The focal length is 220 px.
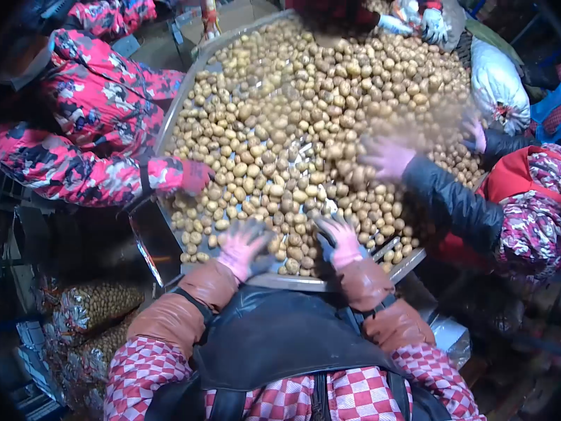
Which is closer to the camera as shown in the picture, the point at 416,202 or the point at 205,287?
the point at 205,287

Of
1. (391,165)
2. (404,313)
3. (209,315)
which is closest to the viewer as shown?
(404,313)

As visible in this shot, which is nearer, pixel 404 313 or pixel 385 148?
pixel 404 313

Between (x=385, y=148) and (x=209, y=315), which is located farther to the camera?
(x=385, y=148)

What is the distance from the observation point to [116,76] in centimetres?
34.5

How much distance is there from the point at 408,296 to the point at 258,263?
841 millimetres

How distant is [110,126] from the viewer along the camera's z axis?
0.397 m

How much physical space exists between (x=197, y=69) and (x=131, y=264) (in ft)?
4.844

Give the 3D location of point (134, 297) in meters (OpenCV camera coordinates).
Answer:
(-1.047, 0.616, 1.192)

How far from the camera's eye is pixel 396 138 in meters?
0.503

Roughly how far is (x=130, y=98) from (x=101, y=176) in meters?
0.270

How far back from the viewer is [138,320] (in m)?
0.290

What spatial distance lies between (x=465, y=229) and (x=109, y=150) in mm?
967

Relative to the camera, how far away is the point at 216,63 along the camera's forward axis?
648mm

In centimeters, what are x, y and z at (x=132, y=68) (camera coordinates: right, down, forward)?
(-45.8, -43.1, 43.3)

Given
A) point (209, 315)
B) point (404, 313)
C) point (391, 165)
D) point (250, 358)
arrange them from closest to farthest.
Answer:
point (250, 358) < point (404, 313) < point (209, 315) < point (391, 165)

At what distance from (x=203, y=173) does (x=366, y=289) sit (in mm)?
470

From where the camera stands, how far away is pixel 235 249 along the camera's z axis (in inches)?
19.32

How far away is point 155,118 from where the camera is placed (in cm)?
59.9

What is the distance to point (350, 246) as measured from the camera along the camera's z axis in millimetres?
456

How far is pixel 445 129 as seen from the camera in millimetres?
493

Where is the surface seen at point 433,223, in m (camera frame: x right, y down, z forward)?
(0.432, 0.037, 0.498)

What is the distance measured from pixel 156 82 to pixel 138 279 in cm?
149.3
